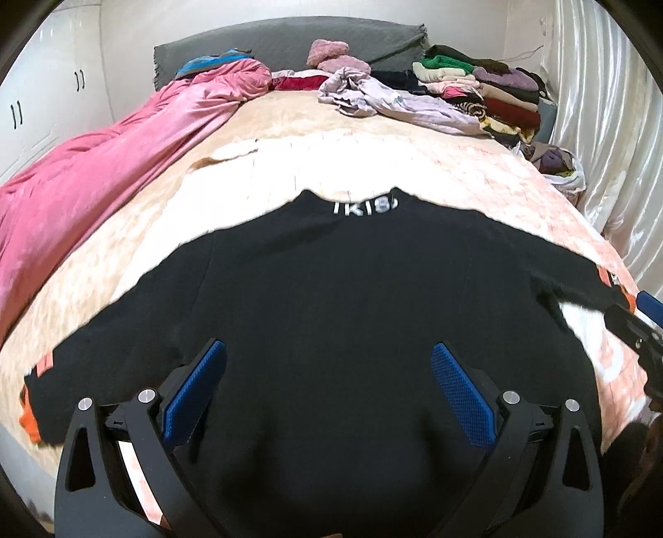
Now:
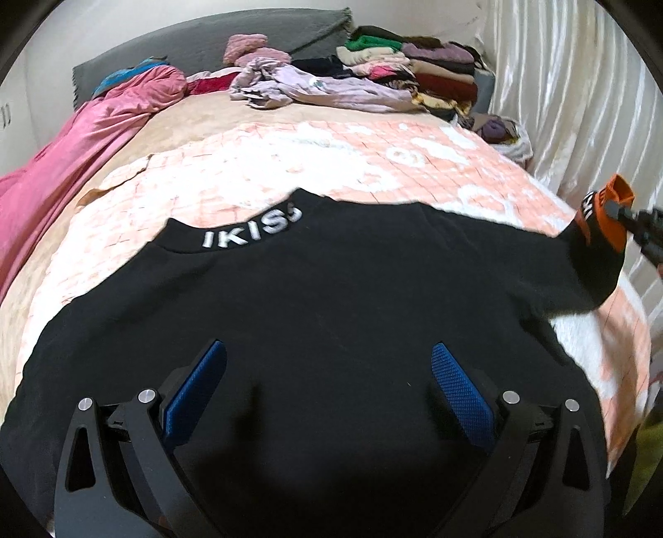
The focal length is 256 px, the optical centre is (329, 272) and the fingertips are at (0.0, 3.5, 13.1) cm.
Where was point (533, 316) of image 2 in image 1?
[549, 305]
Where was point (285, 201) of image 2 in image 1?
[388, 193]
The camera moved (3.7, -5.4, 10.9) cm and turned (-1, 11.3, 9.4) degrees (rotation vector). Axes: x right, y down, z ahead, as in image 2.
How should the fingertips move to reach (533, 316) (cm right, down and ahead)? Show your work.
In image 1: (549, 305)
Lens distortion: too large to triangulate
Estimated depth ≈ 16.3 cm
Right of the camera ≈ 17.4 cm
Down from the camera ≈ 3.7 cm
From the fingertips = (right, down, depth) - fingertips = (17.4, 3.7, 16.3) - (0.0, 3.5, 13.1) = (17.4, 0.2, 3.2) cm
If I closed now, would that point be between the fingertips? no
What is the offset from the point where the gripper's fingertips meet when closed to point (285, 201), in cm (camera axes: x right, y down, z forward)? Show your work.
In image 1: (388, 193)
Lens distortion: too large to triangulate
Estimated depth ≈ 23.1 cm
Right of the camera ≈ -4.2 cm
Down from the camera ≈ -6.7 cm
From the fingertips = (right, down, depth) - fingertips = (-4.2, -6.7, 23.1) - (0.0, 3.5, 13.1) = (-4.2, -10.2, 10.0) cm
If I closed now, would that point be between the fingertips? no
